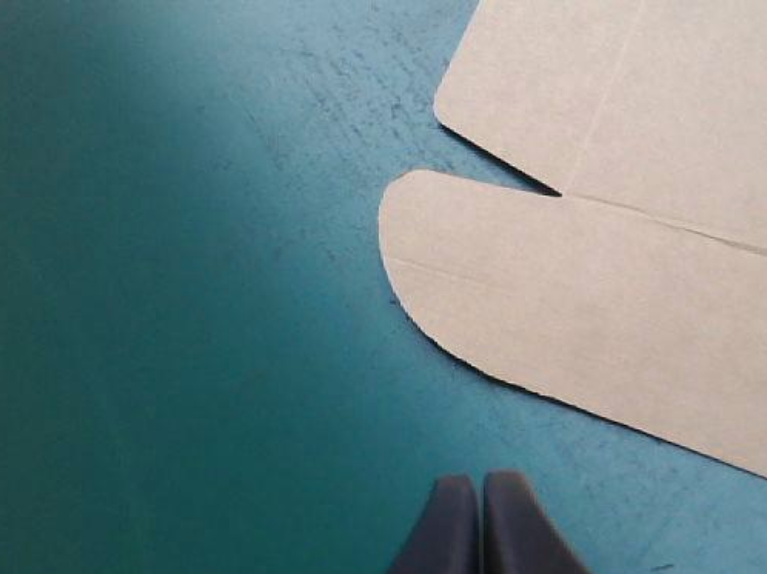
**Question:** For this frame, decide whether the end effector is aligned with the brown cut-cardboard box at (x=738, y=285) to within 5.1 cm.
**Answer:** No.

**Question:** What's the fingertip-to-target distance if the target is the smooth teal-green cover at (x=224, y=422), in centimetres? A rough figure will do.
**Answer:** 30 cm.

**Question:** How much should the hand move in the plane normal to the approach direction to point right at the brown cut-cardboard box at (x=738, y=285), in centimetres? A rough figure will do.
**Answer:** 12 cm right; 3 cm down.

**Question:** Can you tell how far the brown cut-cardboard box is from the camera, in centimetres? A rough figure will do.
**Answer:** 34 cm.

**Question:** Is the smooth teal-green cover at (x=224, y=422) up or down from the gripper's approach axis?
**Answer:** Down.

